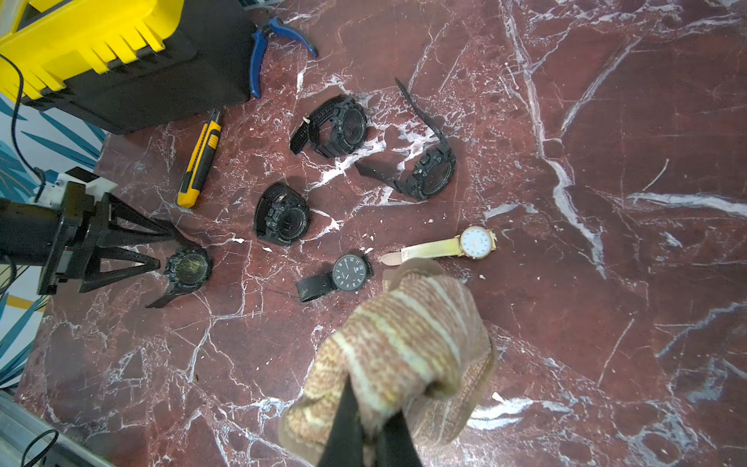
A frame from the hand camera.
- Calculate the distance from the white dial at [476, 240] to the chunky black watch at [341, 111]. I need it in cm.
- I get 20.0 centimeters.
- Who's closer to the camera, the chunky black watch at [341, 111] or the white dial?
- Closer: the white dial
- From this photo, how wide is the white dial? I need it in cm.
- About 3.1 centimeters.
